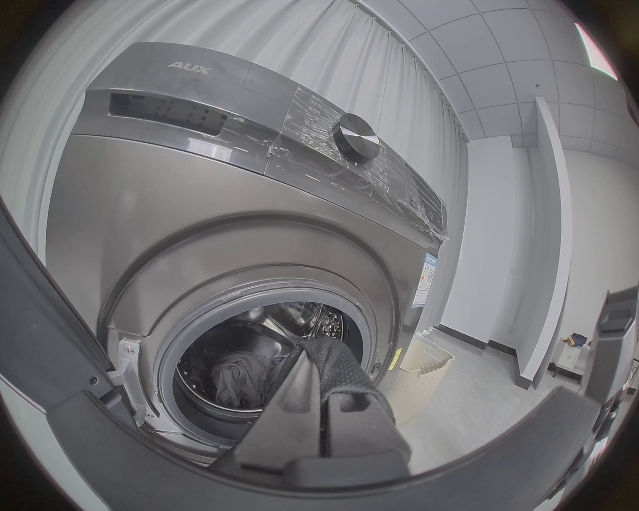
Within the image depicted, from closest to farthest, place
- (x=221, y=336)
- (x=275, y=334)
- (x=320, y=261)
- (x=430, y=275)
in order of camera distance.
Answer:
1. (x=320, y=261)
2. (x=430, y=275)
3. (x=221, y=336)
4. (x=275, y=334)

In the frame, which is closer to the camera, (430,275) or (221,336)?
(430,275)

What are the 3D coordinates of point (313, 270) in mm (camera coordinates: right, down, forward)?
(-7, 18, 196)

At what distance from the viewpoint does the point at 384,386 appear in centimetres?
33.3

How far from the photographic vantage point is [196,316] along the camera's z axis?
135 millimetres

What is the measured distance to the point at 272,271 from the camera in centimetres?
17.2

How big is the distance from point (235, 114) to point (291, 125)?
0.167ft

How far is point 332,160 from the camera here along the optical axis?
6.42 inches

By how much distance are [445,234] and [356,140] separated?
0.287 meters

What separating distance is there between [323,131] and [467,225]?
2691 millimetres

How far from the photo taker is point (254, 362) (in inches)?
13.99

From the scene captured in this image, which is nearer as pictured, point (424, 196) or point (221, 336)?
point (424, 196)

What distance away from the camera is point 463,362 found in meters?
1.147

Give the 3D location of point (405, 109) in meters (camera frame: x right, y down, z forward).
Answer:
(0.675, -1.142, 1.021)

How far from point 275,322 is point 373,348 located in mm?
320

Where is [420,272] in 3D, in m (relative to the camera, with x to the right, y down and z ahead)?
(0.192, 0.034, 0.301)

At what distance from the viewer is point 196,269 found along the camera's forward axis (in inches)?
5.33

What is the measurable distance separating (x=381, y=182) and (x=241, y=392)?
0.466 m

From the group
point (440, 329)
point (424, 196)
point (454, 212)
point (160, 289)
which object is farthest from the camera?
point (440, 329)

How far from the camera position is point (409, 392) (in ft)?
1.666

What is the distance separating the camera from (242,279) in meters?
0.158

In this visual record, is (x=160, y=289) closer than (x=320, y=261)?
Yes

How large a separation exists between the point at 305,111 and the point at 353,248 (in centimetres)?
16.5
